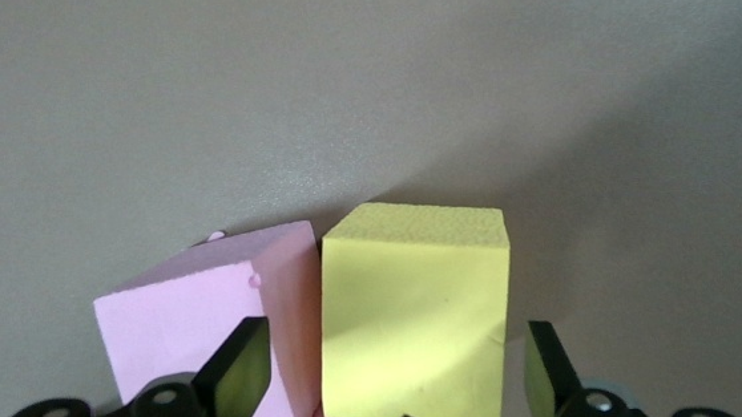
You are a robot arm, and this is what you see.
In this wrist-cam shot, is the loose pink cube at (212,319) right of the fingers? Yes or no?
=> No.
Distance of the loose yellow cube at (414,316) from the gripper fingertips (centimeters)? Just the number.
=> 1.3
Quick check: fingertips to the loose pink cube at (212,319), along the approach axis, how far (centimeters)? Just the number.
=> 0.8
